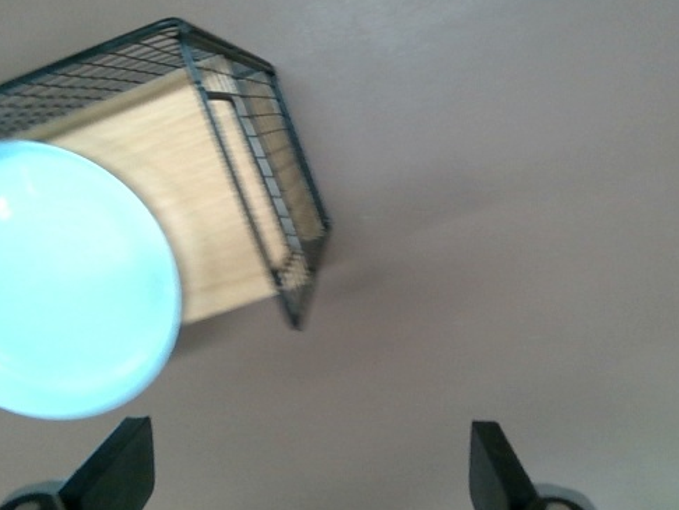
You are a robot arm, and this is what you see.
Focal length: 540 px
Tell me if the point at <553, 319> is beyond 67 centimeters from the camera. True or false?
false
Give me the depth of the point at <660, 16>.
44.6 centimeters
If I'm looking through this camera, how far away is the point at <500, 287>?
51.7 centimeters
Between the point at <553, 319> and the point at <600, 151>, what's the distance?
16.4 centimeters
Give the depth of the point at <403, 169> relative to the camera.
49.4 centimeters
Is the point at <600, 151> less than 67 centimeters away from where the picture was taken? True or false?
true
